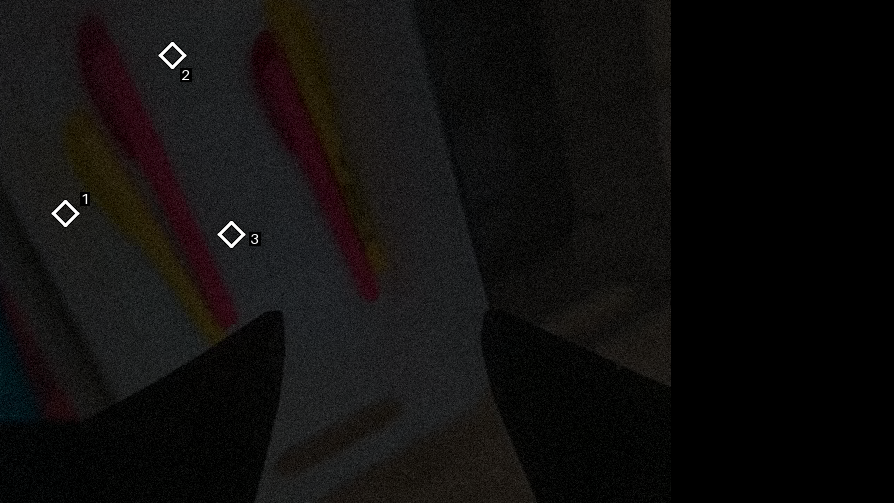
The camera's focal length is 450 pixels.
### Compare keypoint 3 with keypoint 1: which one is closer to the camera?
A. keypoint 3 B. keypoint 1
B

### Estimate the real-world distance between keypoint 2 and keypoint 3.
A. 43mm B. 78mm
B

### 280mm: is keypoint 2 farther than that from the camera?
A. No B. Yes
A

